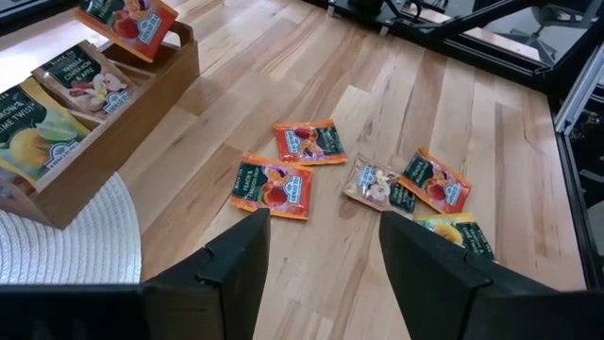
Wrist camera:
After mirroring the image left-to-right, would the orange-red tea packet seen at <271, 187> sit to the left or right of the pale vanilla-type packet seen at <374, 187>?
right
Along the image's horizontal, which way should someone push the pale vanilla-type packet seen at <374, 187> to move it toward the yellow tea packet seen at <42, 133>, right or left?
left
Would a line sliding down from the top of the photo reach the orange-red tea packet seen at <271, 187> before the yellow tea packet seen at <42, 133>?
no
If you're looking at the orange-red tea packet seen at <271, 187> in the image and want to look at the yellow tea packet seen at <42, 133> next, which way do you shift your gaze, right or left?
left
